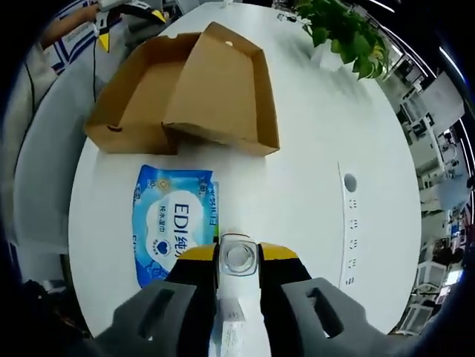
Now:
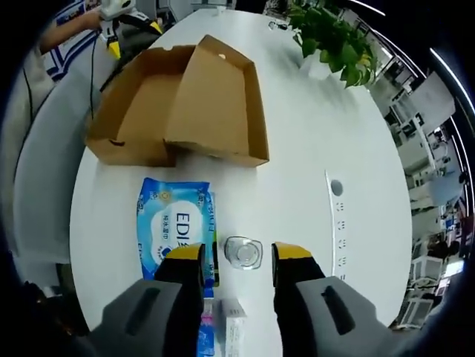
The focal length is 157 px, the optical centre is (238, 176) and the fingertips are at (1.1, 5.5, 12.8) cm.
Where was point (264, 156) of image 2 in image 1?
[274, 144]
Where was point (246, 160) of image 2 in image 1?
[254, 147]
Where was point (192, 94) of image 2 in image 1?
[195, 77]
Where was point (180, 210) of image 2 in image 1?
[179, 201]
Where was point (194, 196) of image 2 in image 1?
[194, 186]
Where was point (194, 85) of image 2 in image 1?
[198, 70]
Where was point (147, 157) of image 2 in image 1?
[148, 144]
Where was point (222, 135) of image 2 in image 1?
[227, 120]
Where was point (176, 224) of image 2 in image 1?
[173, 215]
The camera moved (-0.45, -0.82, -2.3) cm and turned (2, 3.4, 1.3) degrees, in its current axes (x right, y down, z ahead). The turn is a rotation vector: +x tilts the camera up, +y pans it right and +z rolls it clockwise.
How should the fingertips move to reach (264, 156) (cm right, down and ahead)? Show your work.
In image 1: (274, 144)
Lens distortion: small
Without the rotation = (274, 144) rotated by (-2, -3.4, -1.3) degrees = (263, 149)
Disparity in y = 149 − 156 = -7 px, too small to triangulate
Depth ≈ 25.1 cm
Right of the camera = (x − centre x) × depth / focal length = (264 − 238) × 25.1 / 157 = 4.2 cm
Down from the camera = (y − centre y) × depth / focal length = (156 − 176) × 25.1 / 157 = -3.2 cm
From the fingertips = (right, down, depth) − fingertips = (4.2, -3.2, 25.1) − (1.1, 5.5, 12.8) = (3.1, -8.7, 12.3) cm
Between the fingers? no
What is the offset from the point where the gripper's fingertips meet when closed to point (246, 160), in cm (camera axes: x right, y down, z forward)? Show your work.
In image 1: (254, 147)
Lens distortion: small
Without the rotation = (254, 147) rotated by (-2, -3.4, -1.3) degrees = (244, 152)
Disparity in y = 152 − 160 = -8 px, too small to triangulate
Depth ≈ 23.8 cm
Right of the camera = (x − centre x) × depth / focal length = (246 − 238) × 23.8 / 157 = 1.2 cm
Down from the camera = (y − centre y) × depth / focal length = (160 − 176) × 23.8 / 157 = -2.4 cm
From the fingertips = (right, down, depth) − fingertips = (1.2, -2.4, 23.8) − (1.1, 5.5, 12.8) = (0.1, -7.9, 11.0) cm
Between the fingers? no
